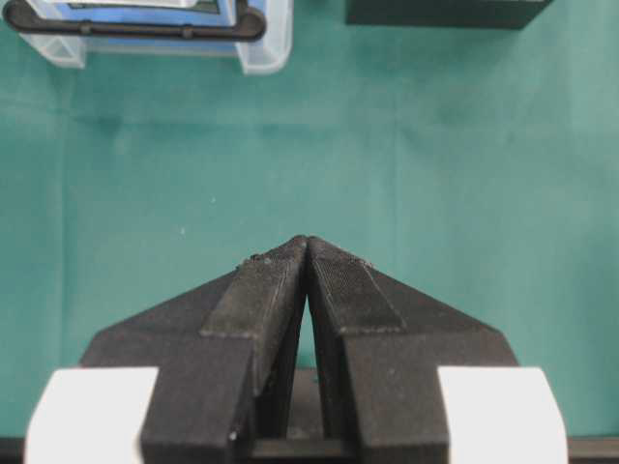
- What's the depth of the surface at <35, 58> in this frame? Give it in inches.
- Depth: 18.5in.
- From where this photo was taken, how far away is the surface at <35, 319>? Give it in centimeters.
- The depth is 44.9cm.
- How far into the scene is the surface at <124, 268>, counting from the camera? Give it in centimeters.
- Its depth is about 45.7cm.
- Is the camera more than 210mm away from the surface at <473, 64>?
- Yes
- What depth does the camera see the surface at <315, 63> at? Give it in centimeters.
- Estimated at 48.2cm.
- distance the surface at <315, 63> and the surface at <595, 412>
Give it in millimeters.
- It comes to 343mm.
